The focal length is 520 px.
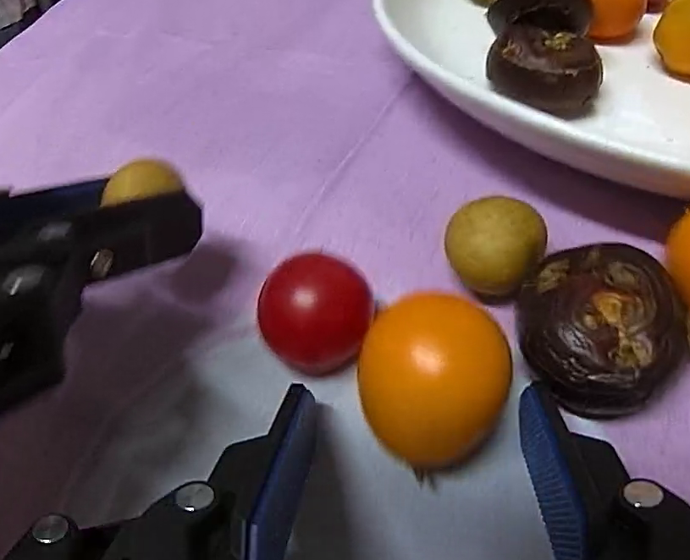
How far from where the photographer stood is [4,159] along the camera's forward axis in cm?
24.9

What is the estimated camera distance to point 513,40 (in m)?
0.161

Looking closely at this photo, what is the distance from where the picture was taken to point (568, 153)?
0.134 metres

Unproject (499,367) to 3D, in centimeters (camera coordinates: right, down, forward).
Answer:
(3.2, 1.9, 10.6)

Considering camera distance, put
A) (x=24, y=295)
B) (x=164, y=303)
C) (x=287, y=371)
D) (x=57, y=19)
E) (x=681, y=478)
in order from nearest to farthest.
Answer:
(x=24, y=295) < (x=681, y=478) < (x=287, y=371) < (x=164, y=303) < (x=57, y=19)

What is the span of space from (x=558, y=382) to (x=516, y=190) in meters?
0.075

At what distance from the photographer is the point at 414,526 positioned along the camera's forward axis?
110mm

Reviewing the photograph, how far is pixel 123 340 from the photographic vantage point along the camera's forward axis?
159mm

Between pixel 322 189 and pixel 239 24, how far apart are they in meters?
0.158

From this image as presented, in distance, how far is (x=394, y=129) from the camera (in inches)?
7.35

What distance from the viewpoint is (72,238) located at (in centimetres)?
9.1

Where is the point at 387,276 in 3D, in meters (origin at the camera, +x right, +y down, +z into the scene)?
(0.012, -0.001, 0.151)

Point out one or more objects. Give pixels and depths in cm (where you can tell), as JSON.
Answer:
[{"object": "white plate", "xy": [641, 145]}, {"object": "counter", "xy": [260, 85], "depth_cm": 22.4}, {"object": "orange fruit", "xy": [433, 377], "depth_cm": 10.1}]

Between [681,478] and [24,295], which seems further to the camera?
[681,478]

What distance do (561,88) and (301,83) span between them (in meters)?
0.114

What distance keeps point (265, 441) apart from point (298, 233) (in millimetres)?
83

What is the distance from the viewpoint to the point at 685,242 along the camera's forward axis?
109 millimetres

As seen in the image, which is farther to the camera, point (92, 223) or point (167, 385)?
point (167, 385)
